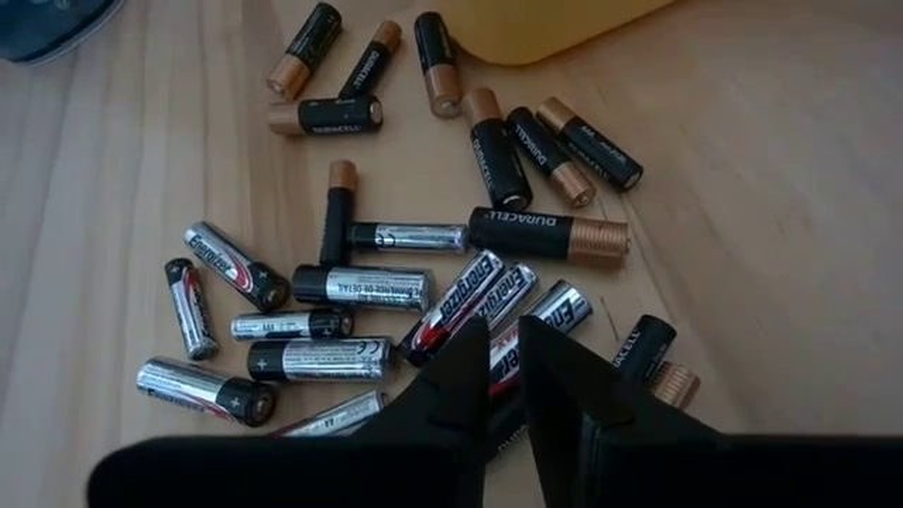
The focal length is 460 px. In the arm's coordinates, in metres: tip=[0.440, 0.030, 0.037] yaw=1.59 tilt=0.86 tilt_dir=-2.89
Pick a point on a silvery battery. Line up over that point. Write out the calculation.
Silvery battery: at (555, 306)
Going straight down, the gripper lands at: (517, 370)
Offset right in the image ≈ 0.013 m
Offset up in the image ≈ 0.015 m
Image right, in the arm's axes = (cos(yaw), sin(yaw)) = (cos(1.59), sin(1.59)) = (-0.019, 1.000)
Image up, in the arm's axes = (-sin(yaw), cos(yaw)) = (-1.000, -0.019)
Move = offset right × image right + offset up × image up = 0.013 × (-0.019, 1.000) + 0.015 × (-1.000, -0.019) = (-0.015, 0.013) m
Target = tip + move = (0.440, 0.030) + (-0.015, 0.013) = (0.425, 0.043) m
Length of the move = √((-0.015)² + 0.013²) = 0.01985 m
Lined up to begin with (within 0.02 m)? 0.01985 < 0.02, so yes
